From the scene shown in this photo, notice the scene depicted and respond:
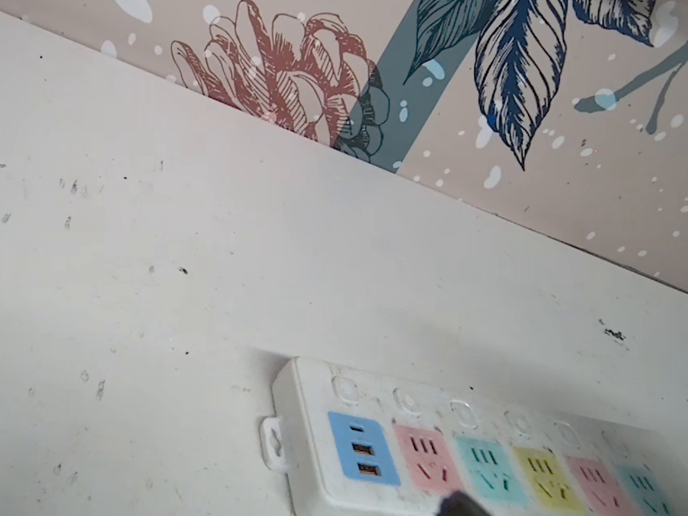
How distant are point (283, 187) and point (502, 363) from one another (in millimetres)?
221

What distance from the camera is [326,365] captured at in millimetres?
328

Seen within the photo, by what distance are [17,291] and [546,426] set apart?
13.49 inches

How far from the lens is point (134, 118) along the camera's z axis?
1.462 feet

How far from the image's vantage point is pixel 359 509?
0.905ft

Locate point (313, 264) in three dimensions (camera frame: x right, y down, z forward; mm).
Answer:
(-28, 4, 442)

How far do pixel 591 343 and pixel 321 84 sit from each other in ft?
1.16

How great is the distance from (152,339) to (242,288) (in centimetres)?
8.9

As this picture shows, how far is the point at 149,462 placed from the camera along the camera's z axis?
0.25 m

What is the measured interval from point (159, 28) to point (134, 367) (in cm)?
39.1

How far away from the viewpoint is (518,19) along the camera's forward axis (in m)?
0.62

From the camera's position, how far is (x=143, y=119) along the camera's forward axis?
0.45 m

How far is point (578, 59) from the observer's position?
664 millimetres

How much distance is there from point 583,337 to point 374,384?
1.065ft

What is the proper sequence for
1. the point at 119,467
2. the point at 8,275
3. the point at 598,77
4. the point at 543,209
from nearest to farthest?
the point at 119,467 → the point at 8,275 → the point at 598,77 → the point at 543,209

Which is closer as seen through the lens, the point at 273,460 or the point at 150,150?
the point at 273,460

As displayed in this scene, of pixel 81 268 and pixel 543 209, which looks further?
pixel 543 209

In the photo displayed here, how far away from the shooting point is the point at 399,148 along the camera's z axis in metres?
0.69

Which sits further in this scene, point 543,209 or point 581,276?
point 543,209

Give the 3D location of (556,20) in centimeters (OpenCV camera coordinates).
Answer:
(20.8, -23.3, 63.2)

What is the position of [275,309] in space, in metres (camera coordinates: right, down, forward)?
(-0.050, 0.033, 0.381)

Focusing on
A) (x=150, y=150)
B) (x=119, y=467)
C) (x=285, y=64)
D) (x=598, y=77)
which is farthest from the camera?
(x=598, y=77)

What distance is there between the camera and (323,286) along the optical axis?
0.43 meters
